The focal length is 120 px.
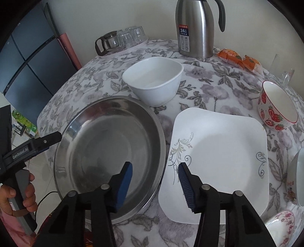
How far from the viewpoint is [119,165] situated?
185 millimetres

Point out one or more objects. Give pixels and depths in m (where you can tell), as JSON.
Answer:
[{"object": "pink floral dish", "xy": [281, 226]}, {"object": "strawberry-patterned bowl", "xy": [276, 106]}, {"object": "white square bowl", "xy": [156, 79], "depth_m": 0.269}, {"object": "white square plate", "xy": [218, 152], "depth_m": 0.161}, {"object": "round steel plate", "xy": [106, 136], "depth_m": 0.217}, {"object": "steel thermos jug", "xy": [195, 28]}]

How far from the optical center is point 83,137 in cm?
22.9

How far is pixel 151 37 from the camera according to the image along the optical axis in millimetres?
475

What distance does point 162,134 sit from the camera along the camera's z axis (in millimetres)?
160

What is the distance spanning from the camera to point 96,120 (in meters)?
0.240

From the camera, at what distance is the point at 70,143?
215mm

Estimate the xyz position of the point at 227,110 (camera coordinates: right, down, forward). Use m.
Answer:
(0.145, -0.047, 0.197)

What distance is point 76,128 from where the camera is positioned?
8.84 inches

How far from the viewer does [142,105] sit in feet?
0.631

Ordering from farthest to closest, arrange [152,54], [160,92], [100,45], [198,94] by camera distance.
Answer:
[100,45]
[152,54]
[198,94]
[160,92]

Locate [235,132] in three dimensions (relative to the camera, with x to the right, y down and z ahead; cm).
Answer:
(13.7, -0.2, 16.2)

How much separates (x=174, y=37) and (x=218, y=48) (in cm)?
22.6

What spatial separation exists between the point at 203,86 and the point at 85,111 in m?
0.272

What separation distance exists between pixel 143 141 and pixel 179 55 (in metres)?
0.329

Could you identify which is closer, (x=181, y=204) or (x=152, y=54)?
(x=181, y=204)

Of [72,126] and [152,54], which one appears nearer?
[72,126]

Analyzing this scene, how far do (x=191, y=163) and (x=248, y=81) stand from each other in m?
0.282
